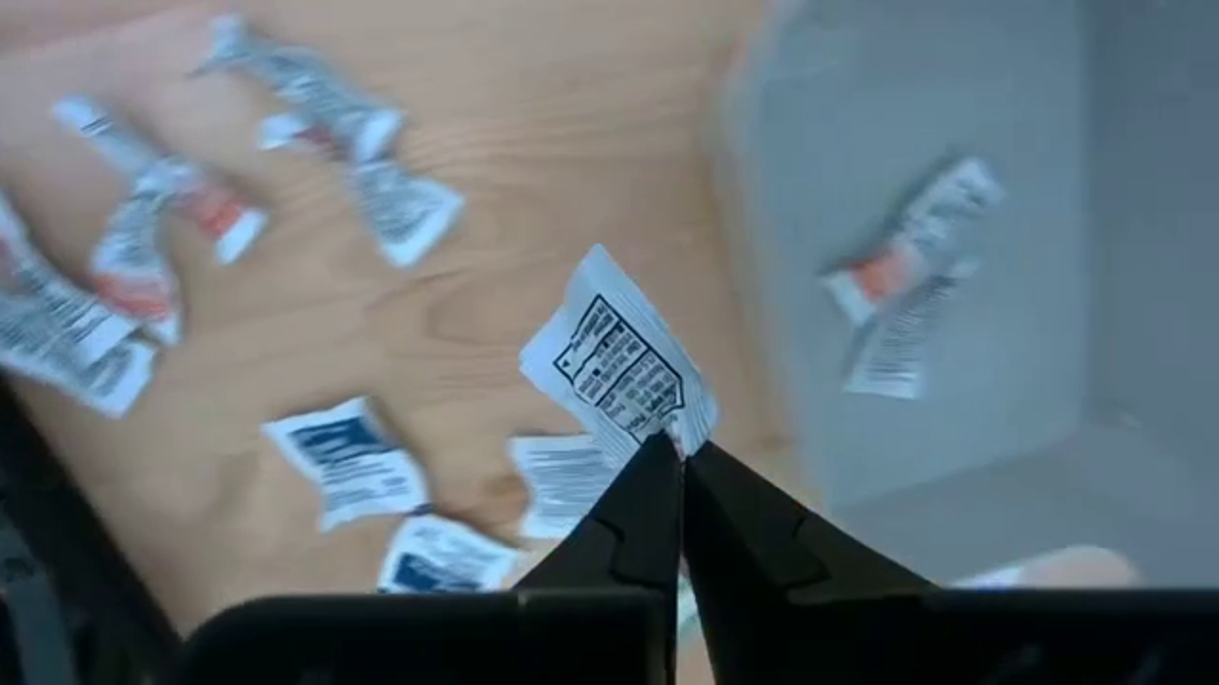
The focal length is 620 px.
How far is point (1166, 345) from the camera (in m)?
0.198
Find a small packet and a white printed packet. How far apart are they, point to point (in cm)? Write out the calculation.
Small packet: pixel (442, 558), depth ≈ 24.7 cm
White printed packet: pixel (890, 362), depth ≈ 22.8 cm
Gap across the image ≈ 18.9 cm
Depth gap = 24.7 - 22.8 = 1.9 cm
Total distance = sqrt(gap across the image^2 + depth gap^2) = sqrt(18.9^2 + 1.9^2) = 19.0 cm
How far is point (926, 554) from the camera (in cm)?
22.1
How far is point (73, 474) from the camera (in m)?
0.225
